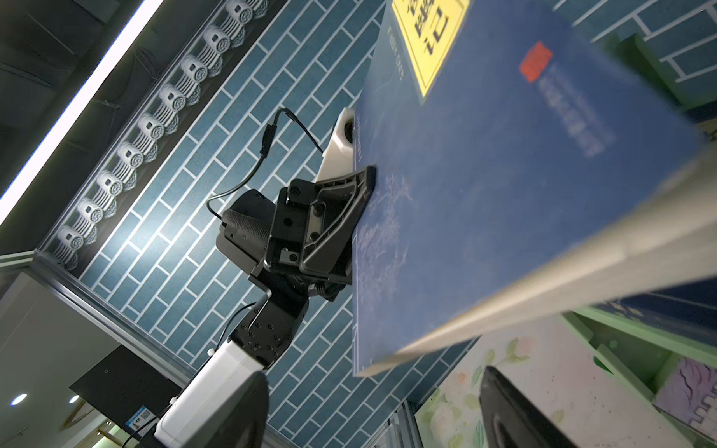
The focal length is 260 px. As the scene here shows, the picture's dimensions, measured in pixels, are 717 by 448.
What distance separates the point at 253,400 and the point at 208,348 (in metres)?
0.71

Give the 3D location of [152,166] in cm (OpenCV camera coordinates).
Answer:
(-47.2, -12.3, 63.1)

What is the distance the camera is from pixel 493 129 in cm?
6.2

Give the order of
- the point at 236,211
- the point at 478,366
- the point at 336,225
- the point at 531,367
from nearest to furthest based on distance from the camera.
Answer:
the point at 336,225
the point at 236,211
the point at 531,367
the point at 478,366

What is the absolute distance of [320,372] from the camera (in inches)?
26.70

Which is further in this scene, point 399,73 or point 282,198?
point 282,198

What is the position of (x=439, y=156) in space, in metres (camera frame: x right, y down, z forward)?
(0.026, -0.020, 0.082)

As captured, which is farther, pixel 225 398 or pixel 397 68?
pixel 225 398

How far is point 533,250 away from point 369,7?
0.74 m

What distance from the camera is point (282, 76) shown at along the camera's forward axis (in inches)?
24.49

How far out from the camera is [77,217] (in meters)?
0.64

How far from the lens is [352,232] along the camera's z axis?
15.2cm

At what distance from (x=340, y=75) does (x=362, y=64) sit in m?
0.06

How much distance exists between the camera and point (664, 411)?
20.5 cm

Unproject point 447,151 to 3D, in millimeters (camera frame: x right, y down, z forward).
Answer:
(27, -20, 79)

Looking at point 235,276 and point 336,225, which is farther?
point 235,276

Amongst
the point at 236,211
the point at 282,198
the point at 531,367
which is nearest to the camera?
the point at 282,198

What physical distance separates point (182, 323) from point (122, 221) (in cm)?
26.4

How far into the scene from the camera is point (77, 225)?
0.64 m

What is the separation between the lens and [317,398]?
68.4 cm

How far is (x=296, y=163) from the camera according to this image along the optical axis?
0.64 m

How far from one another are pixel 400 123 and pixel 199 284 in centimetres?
69.6

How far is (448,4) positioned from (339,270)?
0.453 feet
